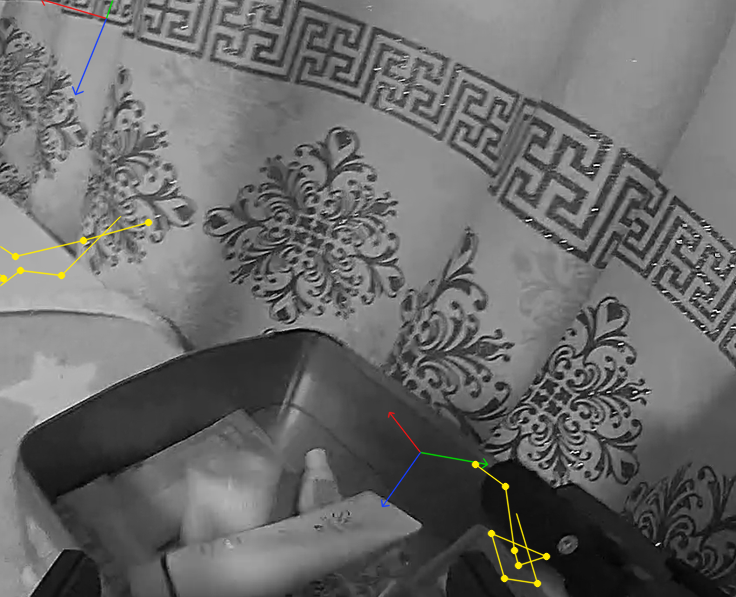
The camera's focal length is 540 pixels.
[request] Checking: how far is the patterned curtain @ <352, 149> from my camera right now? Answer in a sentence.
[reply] The patterned curtain @ <352, 149> sits about 0.328 meters away.
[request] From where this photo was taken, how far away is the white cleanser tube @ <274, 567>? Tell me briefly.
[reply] Around 0.163 meters.
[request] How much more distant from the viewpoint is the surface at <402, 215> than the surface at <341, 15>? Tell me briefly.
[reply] About 0.057 meters.
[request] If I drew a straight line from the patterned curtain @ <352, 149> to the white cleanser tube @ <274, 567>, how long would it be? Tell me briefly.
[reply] Roughly 0.249 meters in a straight line.
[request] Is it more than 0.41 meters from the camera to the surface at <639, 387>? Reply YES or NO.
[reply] NO
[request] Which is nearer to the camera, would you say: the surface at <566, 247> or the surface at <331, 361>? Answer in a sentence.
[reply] I'd say the surface at <566, 247>.
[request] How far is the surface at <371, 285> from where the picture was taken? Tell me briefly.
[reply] Somewhere near 0.355 meters.
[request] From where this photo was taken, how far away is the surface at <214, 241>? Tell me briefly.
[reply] 0.325 meters or so.
